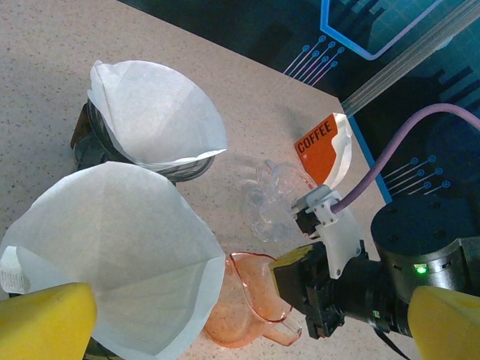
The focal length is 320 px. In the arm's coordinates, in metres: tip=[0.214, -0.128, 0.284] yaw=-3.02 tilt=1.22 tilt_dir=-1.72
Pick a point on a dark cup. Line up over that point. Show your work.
Dark cup: pixel (88, 142)
Where the gripper would land: (141, 347)
Offset right in the image ≈ -0.057 m
Offset up in the image ≈ 0.171 m
Image right, in the arm's axes = (cos(yaw), sin(yaw)) = (cos(-3.02), sin(-3.02)) = (-0.993, -0.121)
Image up, in the arm's axes = (-sin(yaw), cos(yaw)) = (0.121, -0.993)
Move = offset right · image right + offset up · image up = -0.057 · (-0.993, -0.121) + 0.171 · (0.121, -0.993) = (0.077, -0.163) m
New position = tip + move = (0.214, -0.128) + (0.077, -0.163) = (0.291, -0.291) m
Distance to move = √(0.077² + (-0.163)²) = 0.180 m
Lined up to begin with (within 0.02 m)? 0.180 ≥ 0.02, so no
